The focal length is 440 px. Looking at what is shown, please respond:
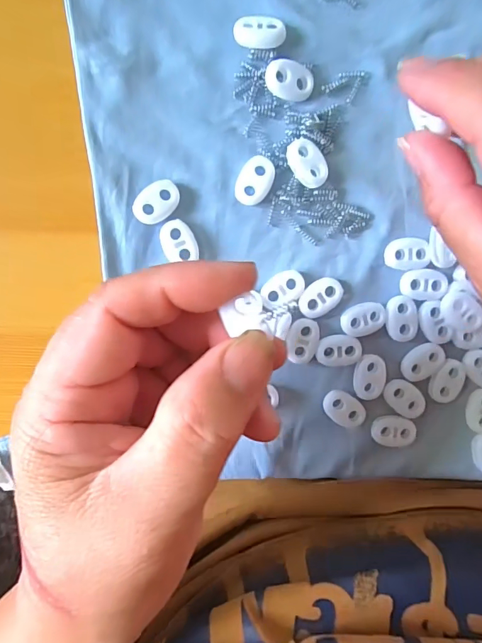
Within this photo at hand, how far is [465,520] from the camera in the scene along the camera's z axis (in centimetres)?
20.9

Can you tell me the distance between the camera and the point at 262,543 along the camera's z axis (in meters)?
0.206

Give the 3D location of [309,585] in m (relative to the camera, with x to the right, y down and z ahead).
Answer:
(0.027, 0.104, 0.172)

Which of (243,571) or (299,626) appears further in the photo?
(243,571)

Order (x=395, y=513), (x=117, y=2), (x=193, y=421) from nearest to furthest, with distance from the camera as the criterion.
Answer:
(x=193, y=421), (x=117, y=2), (x=395, y=513)

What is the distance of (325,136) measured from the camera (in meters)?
0.199

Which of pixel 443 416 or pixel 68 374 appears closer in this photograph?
pixel 68 374

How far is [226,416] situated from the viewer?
0.114 m

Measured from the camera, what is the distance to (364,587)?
0.552 feet

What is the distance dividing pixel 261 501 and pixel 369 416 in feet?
0.227

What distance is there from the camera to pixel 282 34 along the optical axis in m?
0.190

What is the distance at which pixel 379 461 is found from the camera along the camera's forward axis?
222 millimetres

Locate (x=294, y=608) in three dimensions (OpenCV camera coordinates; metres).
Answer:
(0.021, 0.112, 0.171)

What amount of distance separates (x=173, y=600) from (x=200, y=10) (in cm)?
26.1

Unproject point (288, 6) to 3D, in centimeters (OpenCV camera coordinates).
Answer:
(2.1, -13.9, 19.3)

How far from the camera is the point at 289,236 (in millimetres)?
208

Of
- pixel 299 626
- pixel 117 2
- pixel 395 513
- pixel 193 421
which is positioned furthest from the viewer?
pixel 395 513

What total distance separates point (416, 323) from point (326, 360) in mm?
47

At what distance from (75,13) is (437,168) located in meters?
0.165

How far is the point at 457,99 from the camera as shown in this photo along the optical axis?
120 mm

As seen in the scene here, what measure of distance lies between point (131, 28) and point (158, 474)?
18.7cm

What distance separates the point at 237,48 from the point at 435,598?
0.794 ft

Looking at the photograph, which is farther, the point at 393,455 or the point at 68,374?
the point at 393,455
